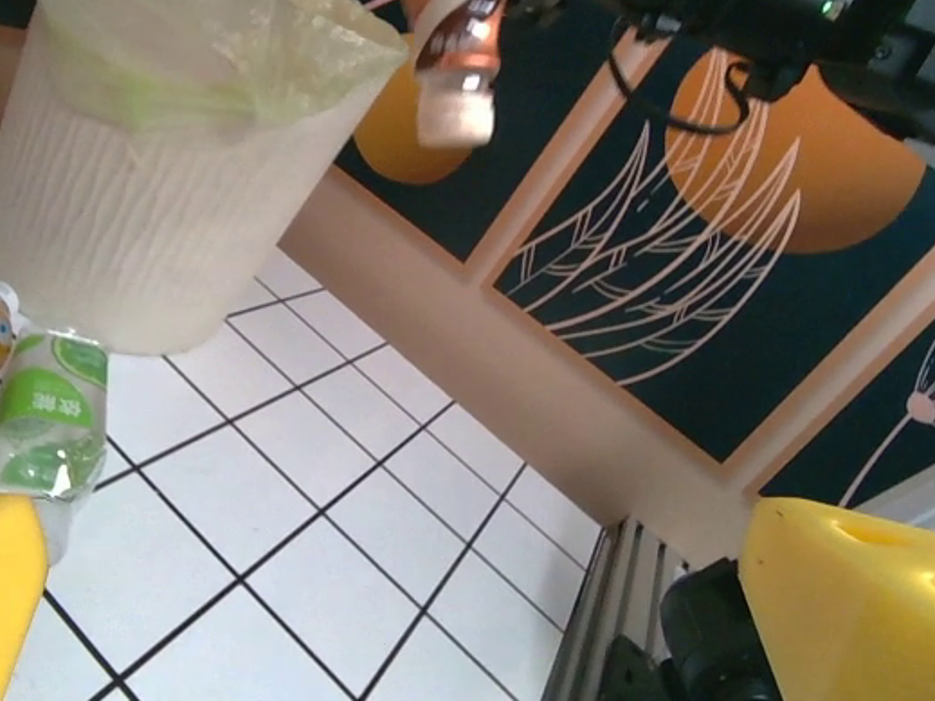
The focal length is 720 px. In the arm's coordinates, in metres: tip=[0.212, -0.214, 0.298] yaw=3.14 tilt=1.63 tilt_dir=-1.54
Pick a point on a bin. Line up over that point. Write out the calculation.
Bin: pixel (150, 213)
Where the gripper would land: below the image
Gap right in the image ≈ -0.097 m
Gap up in the image ≈ 0.372 m
Image right, in the arm's axes = (cos(yaw), sin(yaw)) = (cos(3.14), sin(3.14)) = (-1.000, 0.002)
Image up, in the arm's axes = (-sin(yaw), cos(yaw)) = (-0.002, -1.000)
Move = gap right × image right + gap up × image up = -0.097 × (-1.000, 0.002) + 0.372 × (-0.002, -1.000) = (0.096, -0.372) m
New position = tip + move = (0.212, -0.214) + (0.096, -0.372) = (0.308, -0.586) m
Distance to move = √(0.096² + (-0.372)²) = 0.384 m
Lined up before the move (within 0.02 m)? 0.384 ≥ 0.02, so no
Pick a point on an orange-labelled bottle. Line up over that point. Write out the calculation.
Orange-labelled bottle: pixel (454, 4)
Where the gripper would land: below the image
Gap right in the image ≈ -0.006 m
Gap up in the image ≈ 0.238 m
Image right, in the arm's axes = (cos(yaw), sin(yaw)) = (cos(3.14), sin(3.14)) = (-1.000, 0.002)
Image up, in the arm's axes = (-sin(yaw), cos(yaw)) = (-0.002, -1.000)
Move = gap right × image right + gap up × image up = -0.006 × (-1.000, 0.002) + 0.238 × (-0.002, -1.000) = (0.006, -0.238) m
New position = tip + move = (0.212, -0.214) + (0.006, -0.238) = (0.218, -0.452) m
Distance to move = √(0.006² + (-0.238)²) = 0.238 m
Lined up before the move (within 0.02 m)? 0.238 ≥ 0.02, so no
